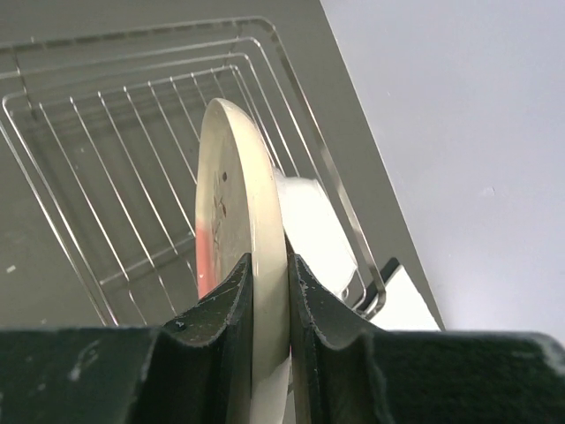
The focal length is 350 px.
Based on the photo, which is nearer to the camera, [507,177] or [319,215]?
[319,215]

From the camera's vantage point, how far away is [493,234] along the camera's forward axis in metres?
0.560

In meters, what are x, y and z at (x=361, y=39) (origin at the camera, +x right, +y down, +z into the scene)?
(0.139, -0.309, 0.604)

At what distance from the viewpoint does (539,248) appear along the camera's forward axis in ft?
1.687

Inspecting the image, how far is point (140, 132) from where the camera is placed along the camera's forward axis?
42.9cm

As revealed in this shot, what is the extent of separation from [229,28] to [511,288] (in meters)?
0.616

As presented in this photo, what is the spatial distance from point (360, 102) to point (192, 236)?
0.414 m

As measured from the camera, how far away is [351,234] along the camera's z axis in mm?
592

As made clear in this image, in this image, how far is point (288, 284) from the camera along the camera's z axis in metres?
0.125

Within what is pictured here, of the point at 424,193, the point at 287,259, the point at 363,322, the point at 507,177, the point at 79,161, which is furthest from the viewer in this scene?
the point at 424,193

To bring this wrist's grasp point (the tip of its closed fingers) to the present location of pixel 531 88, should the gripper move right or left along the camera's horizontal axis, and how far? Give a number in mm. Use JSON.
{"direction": "right", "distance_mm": 330}

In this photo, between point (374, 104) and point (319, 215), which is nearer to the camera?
point (319, 215)

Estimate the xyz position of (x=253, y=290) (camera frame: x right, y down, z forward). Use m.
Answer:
(-0.009, 0.025, 0.114)

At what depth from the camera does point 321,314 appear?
85 mm

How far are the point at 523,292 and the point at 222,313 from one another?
0.633 m

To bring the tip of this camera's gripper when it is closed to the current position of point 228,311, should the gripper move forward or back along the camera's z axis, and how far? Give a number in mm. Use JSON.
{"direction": "back", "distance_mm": 63}

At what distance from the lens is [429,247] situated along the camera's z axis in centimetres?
66.4

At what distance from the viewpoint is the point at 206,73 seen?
48.8 cm

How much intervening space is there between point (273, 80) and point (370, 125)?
217mm

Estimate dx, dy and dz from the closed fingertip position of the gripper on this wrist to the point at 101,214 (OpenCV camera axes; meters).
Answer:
(-0.204, -0.021, 0.244)

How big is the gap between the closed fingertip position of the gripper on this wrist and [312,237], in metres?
0.201

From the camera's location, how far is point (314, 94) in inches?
23.39

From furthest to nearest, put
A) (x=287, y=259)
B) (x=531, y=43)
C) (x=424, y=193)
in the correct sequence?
(x=424, y=193) → (x=531, y=43) → (x=287, y=259)

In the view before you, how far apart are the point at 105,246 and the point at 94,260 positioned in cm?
1.9

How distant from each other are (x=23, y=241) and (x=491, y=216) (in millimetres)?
635

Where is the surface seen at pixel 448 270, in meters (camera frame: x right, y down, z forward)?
(0.315, 0.106, 0.650)

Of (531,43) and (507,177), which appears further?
(507,177)
